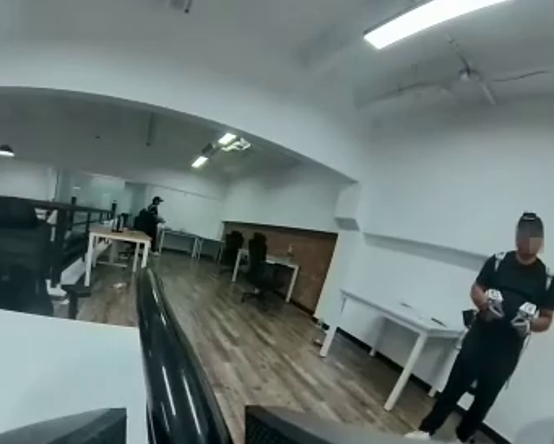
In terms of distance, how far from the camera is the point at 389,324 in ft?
9.822

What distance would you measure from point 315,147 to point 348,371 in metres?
2.625

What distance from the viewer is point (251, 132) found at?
113.02 inches

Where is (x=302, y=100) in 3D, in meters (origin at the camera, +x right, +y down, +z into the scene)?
(0.382, -1.544, 3.244)

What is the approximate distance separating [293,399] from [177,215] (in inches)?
191.75

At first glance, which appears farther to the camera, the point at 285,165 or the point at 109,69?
the point at 285,165

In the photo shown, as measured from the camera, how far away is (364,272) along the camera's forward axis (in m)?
3.551

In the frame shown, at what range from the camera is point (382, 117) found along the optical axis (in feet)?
12.338

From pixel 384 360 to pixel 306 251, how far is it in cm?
233.0

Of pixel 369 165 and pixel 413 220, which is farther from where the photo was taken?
pixel 369 165

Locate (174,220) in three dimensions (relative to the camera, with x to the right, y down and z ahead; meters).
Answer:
(-2.324, -0.110, 5.429)

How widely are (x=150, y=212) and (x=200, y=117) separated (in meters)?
3.036

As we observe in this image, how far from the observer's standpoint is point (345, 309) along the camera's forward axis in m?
3.570

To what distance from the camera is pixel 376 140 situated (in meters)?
3.802

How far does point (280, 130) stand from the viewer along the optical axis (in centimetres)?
306.1

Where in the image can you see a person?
[509,332]

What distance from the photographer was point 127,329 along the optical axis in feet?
1.416

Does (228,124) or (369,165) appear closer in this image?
(228,124)
